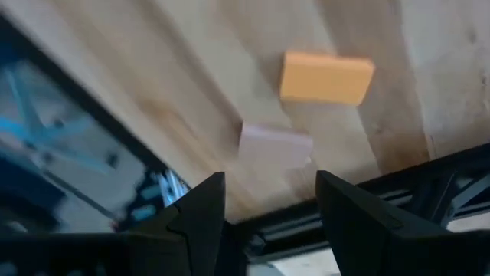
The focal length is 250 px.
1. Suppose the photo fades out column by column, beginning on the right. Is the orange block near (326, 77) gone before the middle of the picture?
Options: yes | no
yes
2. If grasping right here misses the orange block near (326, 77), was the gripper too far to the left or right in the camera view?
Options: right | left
left
